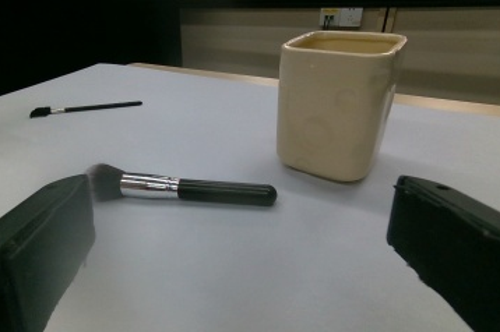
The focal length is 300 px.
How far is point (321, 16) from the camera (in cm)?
134.6
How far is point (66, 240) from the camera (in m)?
0.072
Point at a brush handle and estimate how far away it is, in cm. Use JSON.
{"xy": [231, 193], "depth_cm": 24.2}
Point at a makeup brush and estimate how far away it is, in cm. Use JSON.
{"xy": [115, 183], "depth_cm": 25.5}
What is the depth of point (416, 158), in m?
0.285
